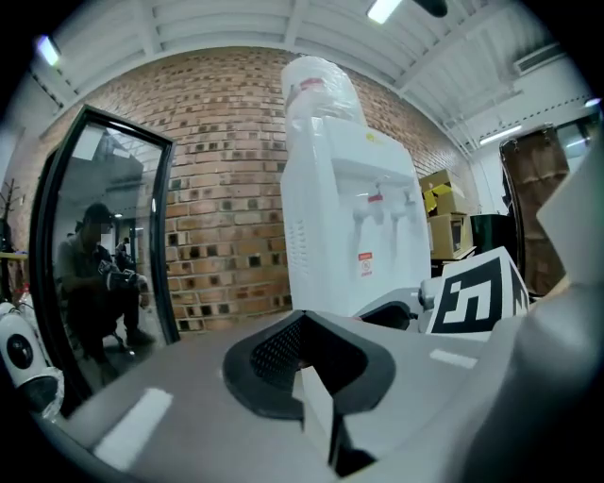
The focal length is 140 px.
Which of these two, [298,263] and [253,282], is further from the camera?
[253,282]

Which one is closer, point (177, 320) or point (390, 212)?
point (390, 212)

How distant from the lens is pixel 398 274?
0.894 ft

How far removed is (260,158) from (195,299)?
0.670 metres

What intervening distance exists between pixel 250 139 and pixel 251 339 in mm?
773

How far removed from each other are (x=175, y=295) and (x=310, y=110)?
78.1cm

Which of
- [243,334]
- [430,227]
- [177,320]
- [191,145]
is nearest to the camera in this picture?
[243,334]

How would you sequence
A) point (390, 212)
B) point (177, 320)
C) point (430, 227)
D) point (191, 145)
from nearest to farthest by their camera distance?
point (390, 212) → point (177, 320) → point (191, 145) → point (430, 227)

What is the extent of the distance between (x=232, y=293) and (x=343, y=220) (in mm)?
509

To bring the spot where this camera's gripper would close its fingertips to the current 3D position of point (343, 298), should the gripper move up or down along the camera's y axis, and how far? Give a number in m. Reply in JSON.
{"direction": "down", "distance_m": 0.031}

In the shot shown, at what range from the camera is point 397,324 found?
139mm

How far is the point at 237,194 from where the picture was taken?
0.549 meters

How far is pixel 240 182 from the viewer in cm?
55.5

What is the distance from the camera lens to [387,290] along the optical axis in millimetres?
259

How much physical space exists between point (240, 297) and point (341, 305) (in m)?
0.468

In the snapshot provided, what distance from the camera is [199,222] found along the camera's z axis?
0.498 metres

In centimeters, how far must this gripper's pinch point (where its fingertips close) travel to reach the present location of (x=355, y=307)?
16.5

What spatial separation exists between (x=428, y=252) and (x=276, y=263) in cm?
51.6

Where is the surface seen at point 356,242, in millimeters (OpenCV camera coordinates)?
(99, 5, 243)

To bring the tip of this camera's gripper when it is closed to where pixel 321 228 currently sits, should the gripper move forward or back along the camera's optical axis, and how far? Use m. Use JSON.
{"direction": "forward", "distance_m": 0.090}

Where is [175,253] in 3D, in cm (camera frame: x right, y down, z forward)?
(-50.1, 5.2, 46.0)

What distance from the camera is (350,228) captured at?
0.792 ft

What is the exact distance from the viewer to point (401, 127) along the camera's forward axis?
1.000 m

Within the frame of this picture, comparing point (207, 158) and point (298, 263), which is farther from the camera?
point (207, 158)

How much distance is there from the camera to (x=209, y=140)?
0.520 meters

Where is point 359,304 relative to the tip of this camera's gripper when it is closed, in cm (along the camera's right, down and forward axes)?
(9.8, 6.3, 12.4)

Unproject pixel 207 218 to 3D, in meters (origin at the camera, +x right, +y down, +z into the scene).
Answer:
(-0.374, -0.088, 0.508)
